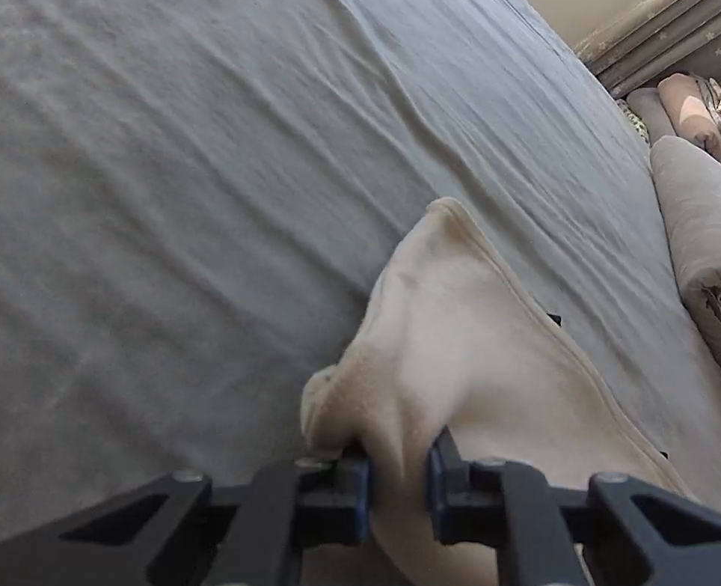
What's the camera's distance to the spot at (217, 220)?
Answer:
21.9cm
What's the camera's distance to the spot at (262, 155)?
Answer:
25.9cm
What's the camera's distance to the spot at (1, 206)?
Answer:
15.2cm
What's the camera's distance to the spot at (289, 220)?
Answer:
25.0cm
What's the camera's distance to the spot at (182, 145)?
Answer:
22.3cm
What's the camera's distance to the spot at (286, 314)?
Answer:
22.2cm
